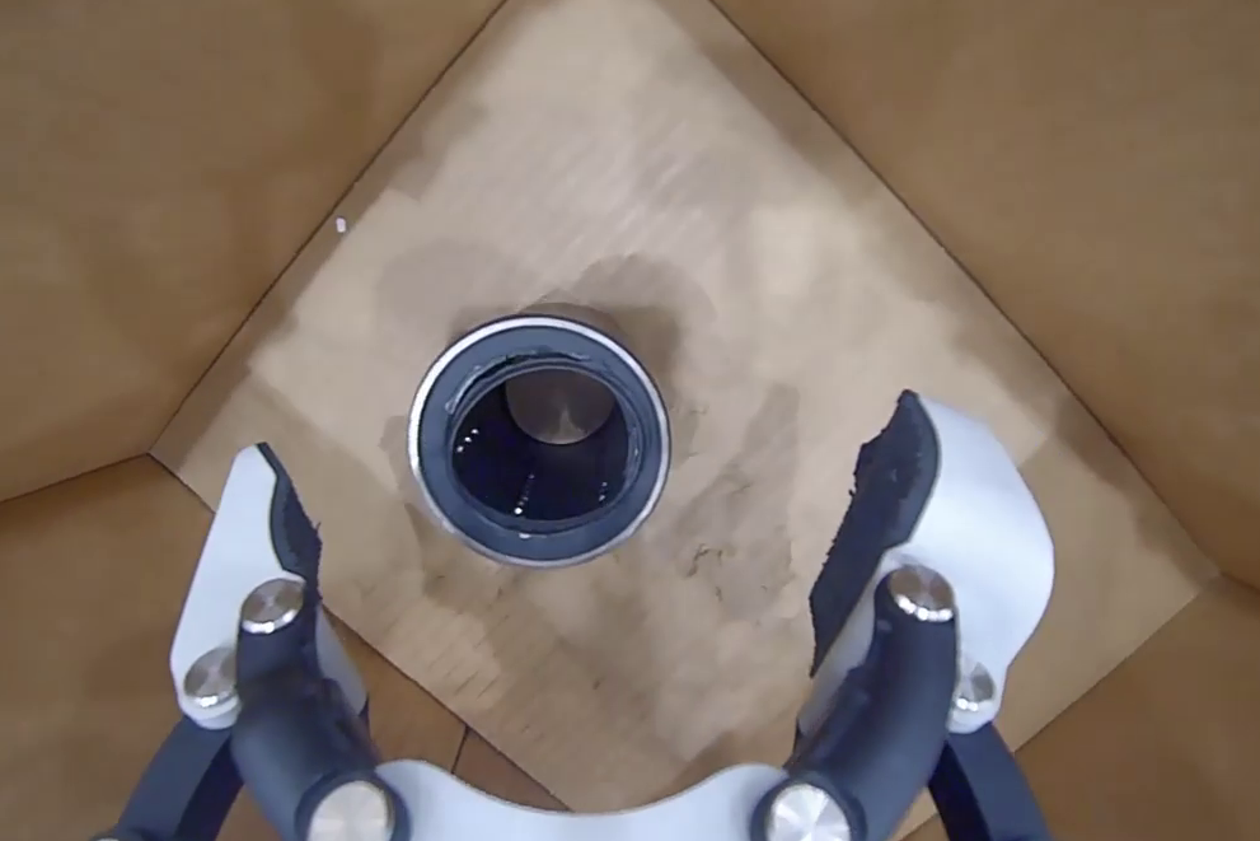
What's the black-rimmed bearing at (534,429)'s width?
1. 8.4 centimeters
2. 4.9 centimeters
2
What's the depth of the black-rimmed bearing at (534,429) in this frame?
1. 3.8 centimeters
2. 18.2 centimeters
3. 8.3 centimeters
2
